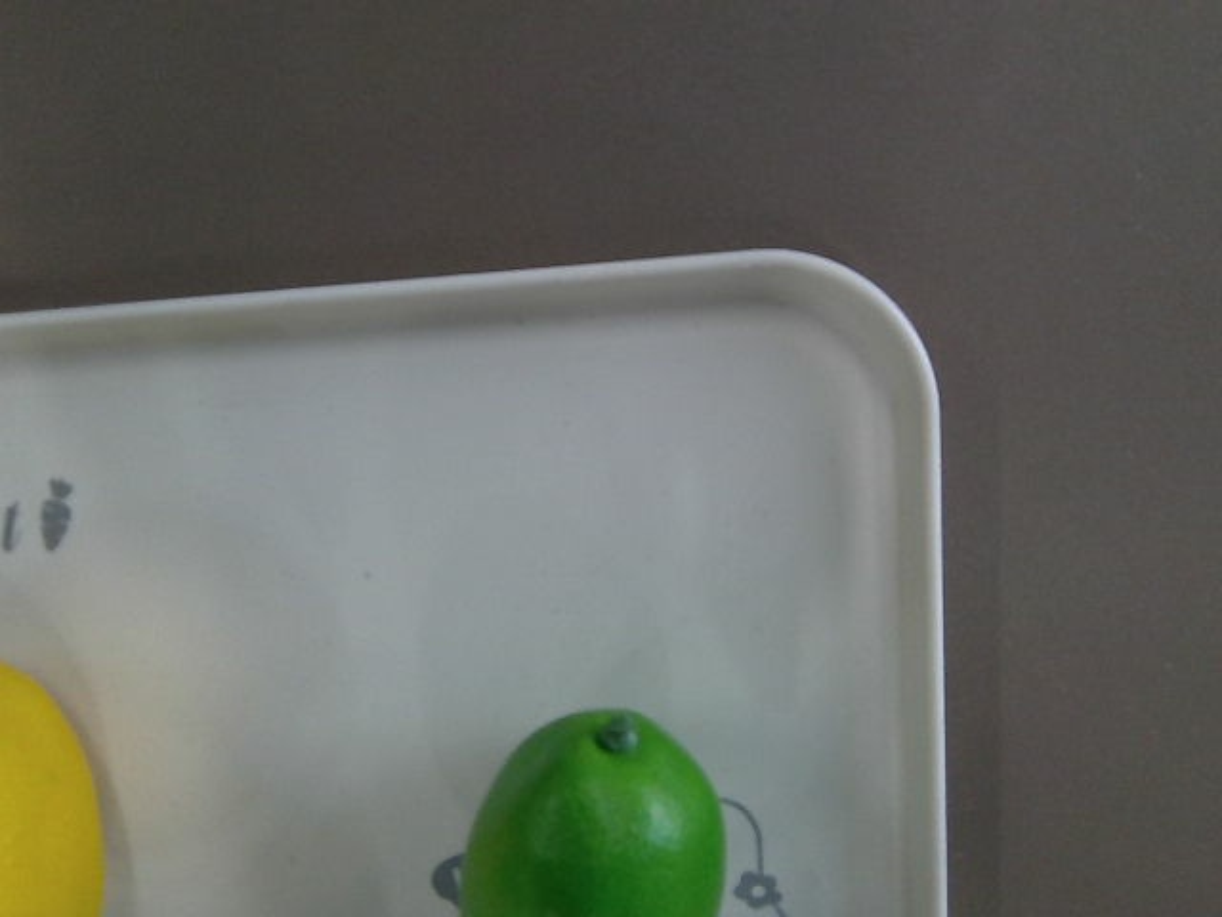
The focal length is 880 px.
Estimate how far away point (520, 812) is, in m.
0.166
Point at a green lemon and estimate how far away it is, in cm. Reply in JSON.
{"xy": [594, 826], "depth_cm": 15.9}
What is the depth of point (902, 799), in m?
0.201
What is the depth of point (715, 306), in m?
0.185
